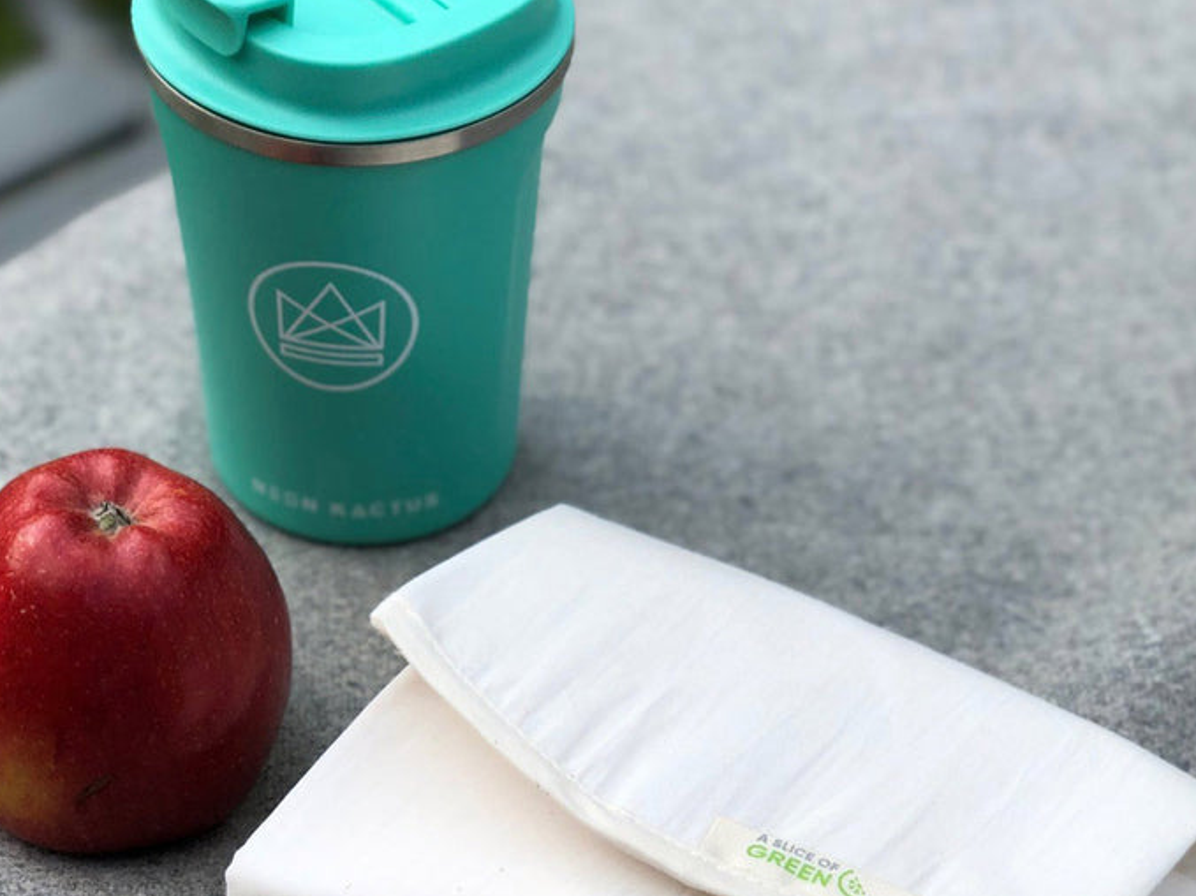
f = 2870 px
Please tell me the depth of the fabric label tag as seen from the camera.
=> 54.1 cm.
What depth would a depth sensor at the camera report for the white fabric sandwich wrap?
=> 54.1 cm.
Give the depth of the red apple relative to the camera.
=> 56.0 cm.
